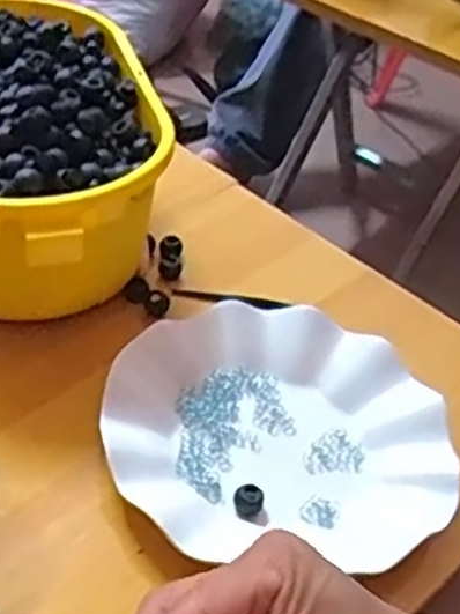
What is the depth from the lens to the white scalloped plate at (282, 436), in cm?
47.1
